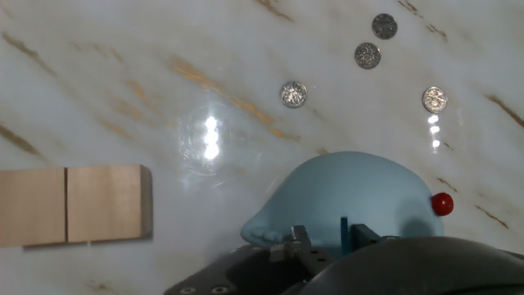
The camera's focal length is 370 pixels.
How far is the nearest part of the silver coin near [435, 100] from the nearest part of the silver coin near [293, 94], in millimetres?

111 mm

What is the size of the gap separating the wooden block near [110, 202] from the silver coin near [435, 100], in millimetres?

251 mm

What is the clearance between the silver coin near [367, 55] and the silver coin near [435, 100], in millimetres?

52 mm

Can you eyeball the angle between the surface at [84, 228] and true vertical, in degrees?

89°

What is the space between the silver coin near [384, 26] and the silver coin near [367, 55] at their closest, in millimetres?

9 mm

